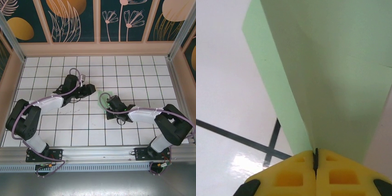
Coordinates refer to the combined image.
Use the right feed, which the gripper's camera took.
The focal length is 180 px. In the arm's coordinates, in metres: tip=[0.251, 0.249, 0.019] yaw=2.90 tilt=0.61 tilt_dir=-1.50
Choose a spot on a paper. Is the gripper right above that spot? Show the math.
Paper: pixel (339, 64)
Going straight down, the gripper lands at: (319, 156)
Offset right in the image ≈ 0.014 m
Offset up in the image ≈ 0.052 m
Image right, in the arm's axes = (cos(yaw), sin(yaw)) = (cos(2.90), sin(2.90)) = (-0.971, 0.239)
Image up, in the arm's axes = (-sin(yaw), cos(yaw)) = (-0.239, -0.971)
Move = offset right × image right + offset up × image up = 0.014 × (-0.971, 0.239) + 0.052 × (-0.239, -0.971) = (-0.026, -0.047) m
Goal = tip + move = (0.251, 0.249) + (-0.026, -0.047) = (0.225, 0.202) m
Length of the move = √((-0.026)² + (-0.047)²) = 0.054 m
Lined up (within 0.02 m)? 0.054 ≥ 0.02, so no
